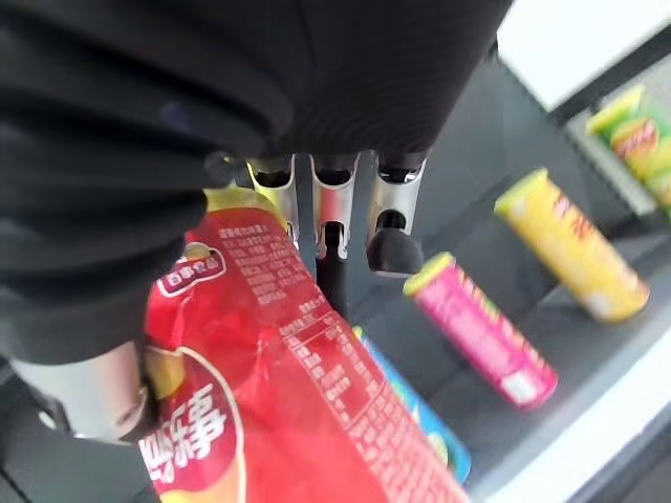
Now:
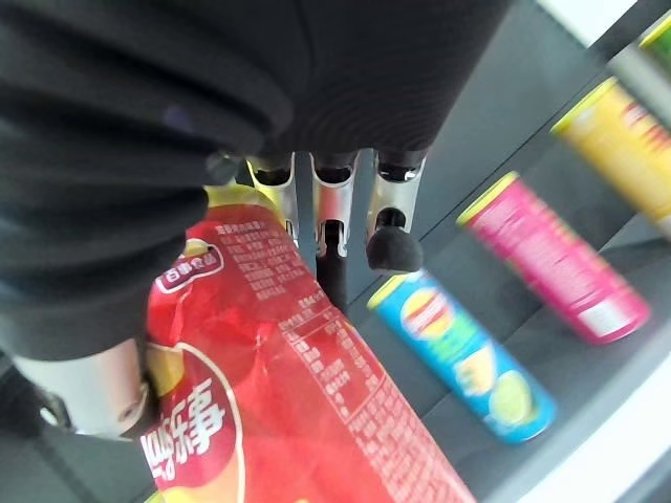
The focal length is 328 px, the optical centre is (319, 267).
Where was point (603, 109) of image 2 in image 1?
[537, 198]
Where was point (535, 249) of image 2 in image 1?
[464, 325]
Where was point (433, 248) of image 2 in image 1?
[389, 294]
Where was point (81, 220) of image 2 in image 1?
on the gripper
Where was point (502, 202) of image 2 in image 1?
[438, 282]
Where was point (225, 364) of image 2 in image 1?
moved
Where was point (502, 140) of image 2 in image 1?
[459, 198]
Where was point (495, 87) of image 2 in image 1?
[456, 147]
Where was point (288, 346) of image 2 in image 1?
moved
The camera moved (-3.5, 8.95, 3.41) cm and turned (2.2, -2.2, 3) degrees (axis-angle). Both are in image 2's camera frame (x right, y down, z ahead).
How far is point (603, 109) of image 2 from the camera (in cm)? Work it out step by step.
Match in image 1: (537, 198)
Lens distortion: small
Corrected for the turn = (537, 198) rotated by (-2.2, 2.2, -3) degrees = (550, 198)
Disparity in y = 198 - 109 = 89 px
Pixels from centre = 198 - 267 = -69 px
Depth = (focal length * move down - pixels from centre * move ahead) / disparity = (328 * 8.95 - (-69) * 3.41) / 89 = (2935.6 - (-235.29)) / 89 = 3170.89 / 89 = 35.6 cm
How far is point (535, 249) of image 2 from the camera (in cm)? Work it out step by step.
Match in image 1: (464, 325)
Lens distortion: small
Corrected for the turn = (464, 325) rotated by (-2.2, 2.2, -3) degrees = (484, 331)
Disparity in y = 331 - 249 = 82 px
Pixels from centre = 331 - 267 = 64 px
Depth = (focal length * move down - pixels from centre * move ahead) / disparity = (328 * 8.95 - 64 * 3.41) / 82 = (2935.6 - 218.24) / 82 = 2717.36 / 82 = 33.1 cm
